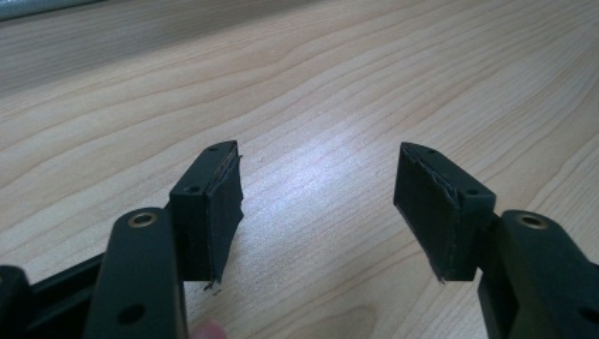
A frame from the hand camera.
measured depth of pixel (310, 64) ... 170 millimetres
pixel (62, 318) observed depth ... 60 millimetres
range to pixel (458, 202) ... 73 millimetres
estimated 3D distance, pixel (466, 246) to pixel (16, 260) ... 138 millimetres
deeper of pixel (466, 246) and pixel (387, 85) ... pixel (387, 85)
